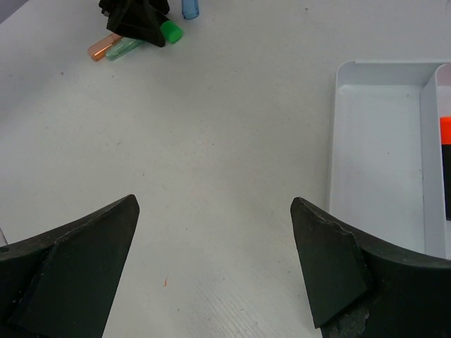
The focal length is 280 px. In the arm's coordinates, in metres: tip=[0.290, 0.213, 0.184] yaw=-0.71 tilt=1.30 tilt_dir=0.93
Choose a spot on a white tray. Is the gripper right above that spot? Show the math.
White tray: pixel (387, 108)
Going straight down, the gripper lands at: (254, 247)
Offset right in the picture ≈ 0.160 m
Offset up in the picture ≈ 0.150 m
Picture right, in the arm's axes = (cos(yaw), sin(yaw)) = (cos(-0.71), sin(-0.71)) = (0.758, -0.652)
Picture up, in the arm's axes = (-sin(yaw), cos(yaw)) = (0.652, 0.758)
Move = offset right × picture right + offset up × picture up = 0.160 × (0.758, -0.652) + 0.150 × (0.652, 0.758) = (0.219, 0.009) m
New position = tip + move = (0.290, 0.213) + (0.219, 0.009) = (0.509, 0.222) m
Distance to move = √(0.219² + 0.009²) = 0.219 m
Lined up (within 0.02 m)? 0.219 ≥ 0.02, so no
